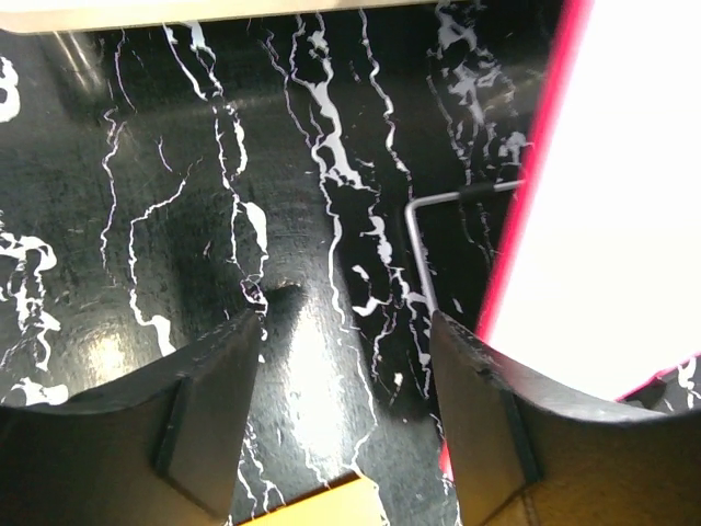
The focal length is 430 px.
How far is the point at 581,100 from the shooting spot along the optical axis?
12.4cm

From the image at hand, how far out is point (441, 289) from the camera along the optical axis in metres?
0.266

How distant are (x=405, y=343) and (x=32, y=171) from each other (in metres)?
0.209

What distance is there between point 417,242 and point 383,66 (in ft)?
0.351

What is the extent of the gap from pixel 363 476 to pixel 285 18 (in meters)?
0.262

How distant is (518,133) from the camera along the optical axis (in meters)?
0.288

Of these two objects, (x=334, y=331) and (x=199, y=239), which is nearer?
(x=199, y=239)

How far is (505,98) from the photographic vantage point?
0.284 metres

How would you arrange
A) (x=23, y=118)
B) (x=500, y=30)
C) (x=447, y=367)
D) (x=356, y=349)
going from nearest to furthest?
(x=447, y=367), (x=23, y=118), (x=356, y=349), (x=500, y=30)

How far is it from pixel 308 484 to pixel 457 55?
0.275m

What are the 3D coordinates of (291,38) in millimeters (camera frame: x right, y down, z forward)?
(-33, -125, 233)

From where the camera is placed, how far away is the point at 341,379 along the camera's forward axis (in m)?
0.243

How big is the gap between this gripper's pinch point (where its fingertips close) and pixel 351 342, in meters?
0.099

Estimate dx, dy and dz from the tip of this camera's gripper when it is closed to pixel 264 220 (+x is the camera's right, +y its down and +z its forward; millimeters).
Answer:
(-45, -44, 78)

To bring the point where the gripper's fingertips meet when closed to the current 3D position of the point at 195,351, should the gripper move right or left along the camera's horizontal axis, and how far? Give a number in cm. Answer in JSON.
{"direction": "left", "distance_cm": 3.7}

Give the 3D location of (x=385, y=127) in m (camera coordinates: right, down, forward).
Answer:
(0.019, -0.083, 0.253)

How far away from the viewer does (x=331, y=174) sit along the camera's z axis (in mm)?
241

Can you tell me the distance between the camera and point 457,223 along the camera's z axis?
27.1 centimetres

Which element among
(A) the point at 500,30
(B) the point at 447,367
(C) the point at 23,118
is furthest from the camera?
(A) the point at 500,30

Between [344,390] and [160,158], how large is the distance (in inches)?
6.19

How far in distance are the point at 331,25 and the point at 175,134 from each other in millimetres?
108

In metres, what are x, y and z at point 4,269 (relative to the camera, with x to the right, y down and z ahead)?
(-0.154, 0.001, 0.187)

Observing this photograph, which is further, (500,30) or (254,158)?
(500,30)

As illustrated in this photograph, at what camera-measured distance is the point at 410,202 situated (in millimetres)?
259

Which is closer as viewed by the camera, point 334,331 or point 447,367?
point 447,367

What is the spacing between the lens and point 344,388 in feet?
0.799

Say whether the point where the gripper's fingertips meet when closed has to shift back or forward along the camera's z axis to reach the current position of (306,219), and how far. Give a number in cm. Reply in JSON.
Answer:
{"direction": "forward", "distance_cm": 8.6}
